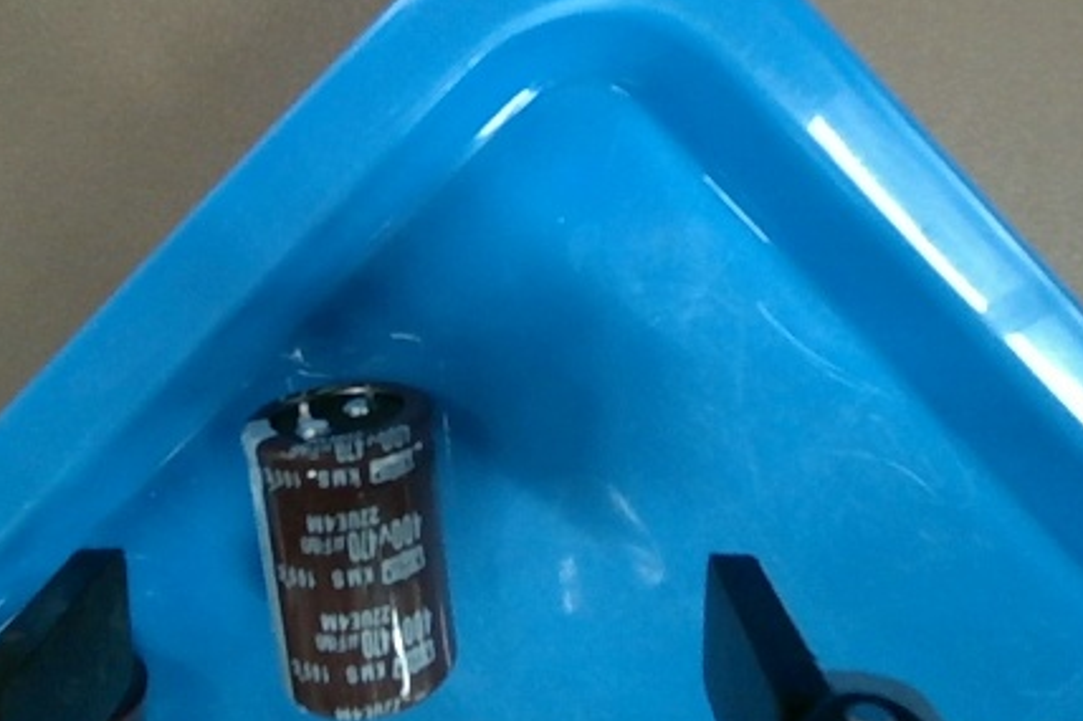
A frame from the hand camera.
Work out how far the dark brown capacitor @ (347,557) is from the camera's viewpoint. 5.7 inches
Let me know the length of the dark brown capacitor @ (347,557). 2.0 inches
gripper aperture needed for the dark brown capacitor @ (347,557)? 1.1 inches
